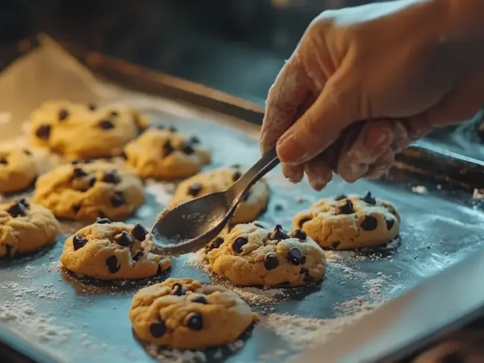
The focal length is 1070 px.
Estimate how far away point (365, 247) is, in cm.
65.2
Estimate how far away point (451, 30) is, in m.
0.517
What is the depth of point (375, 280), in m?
0.618
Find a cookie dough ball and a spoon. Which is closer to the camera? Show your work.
Cookie dough ball: pixel (188, 314), depth ~ 56.5 cm
Spoon: pixel (205, 213), depth ~ 63.3 cm
Comparison: 56.5 < 63.3
Closer to the camera: cookie dough ball
